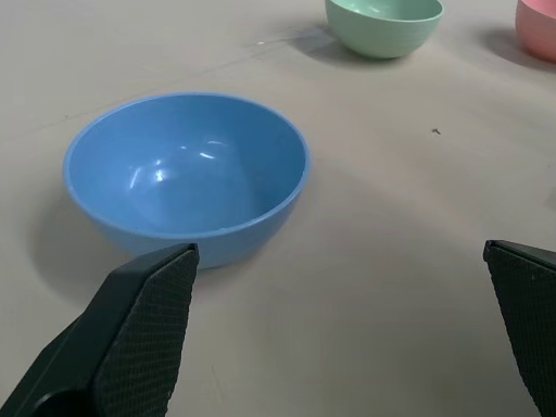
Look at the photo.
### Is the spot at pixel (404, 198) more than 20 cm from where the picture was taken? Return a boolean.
True

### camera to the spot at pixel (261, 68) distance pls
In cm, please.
43.8

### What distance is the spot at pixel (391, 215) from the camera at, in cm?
29.2

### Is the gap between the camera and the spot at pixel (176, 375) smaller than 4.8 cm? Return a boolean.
False

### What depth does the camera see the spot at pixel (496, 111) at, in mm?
407

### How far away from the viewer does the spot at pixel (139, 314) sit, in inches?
2.8

